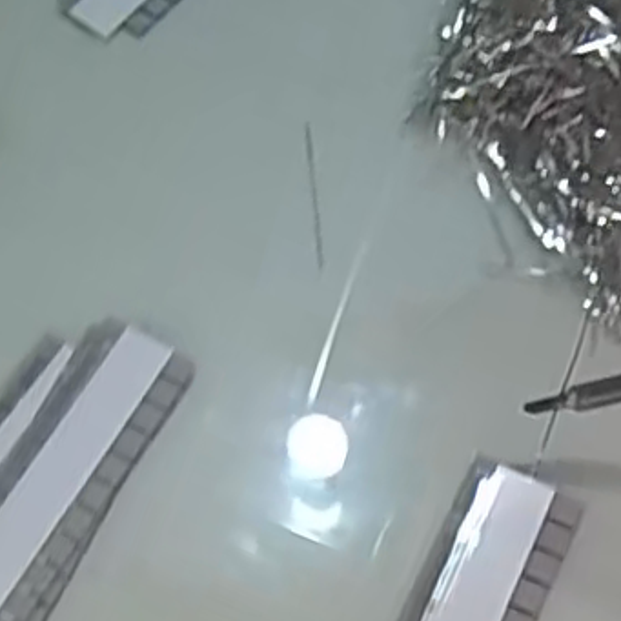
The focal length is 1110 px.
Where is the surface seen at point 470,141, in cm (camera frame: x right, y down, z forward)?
(6.3, -6.6, 43.6)

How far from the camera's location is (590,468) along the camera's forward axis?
1.274 ft

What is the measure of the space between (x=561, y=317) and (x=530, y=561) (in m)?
0.093

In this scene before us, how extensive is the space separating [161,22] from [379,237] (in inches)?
5.34

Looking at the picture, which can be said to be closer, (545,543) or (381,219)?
(545,543)

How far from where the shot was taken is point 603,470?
1.273 feet

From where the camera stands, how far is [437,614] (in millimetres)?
363

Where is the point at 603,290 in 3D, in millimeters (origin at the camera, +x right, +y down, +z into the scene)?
(107, -8, 412)

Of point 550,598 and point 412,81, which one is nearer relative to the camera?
point 550,598

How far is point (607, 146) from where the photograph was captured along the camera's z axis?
0.433 metres

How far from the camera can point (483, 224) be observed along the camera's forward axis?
425 mm

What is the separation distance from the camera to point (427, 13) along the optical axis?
0.465 metres

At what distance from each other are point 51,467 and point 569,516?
0.175m

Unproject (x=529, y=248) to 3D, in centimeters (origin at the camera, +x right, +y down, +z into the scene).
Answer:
(8.1, -2.3, 41.8)

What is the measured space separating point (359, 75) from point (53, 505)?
209mm

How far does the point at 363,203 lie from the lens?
429 millimetres

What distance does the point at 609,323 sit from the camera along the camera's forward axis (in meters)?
0.409

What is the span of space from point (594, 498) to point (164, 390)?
0.152 meters

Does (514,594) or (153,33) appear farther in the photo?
(153,33)

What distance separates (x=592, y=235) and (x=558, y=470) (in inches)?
3.57

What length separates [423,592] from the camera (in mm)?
370
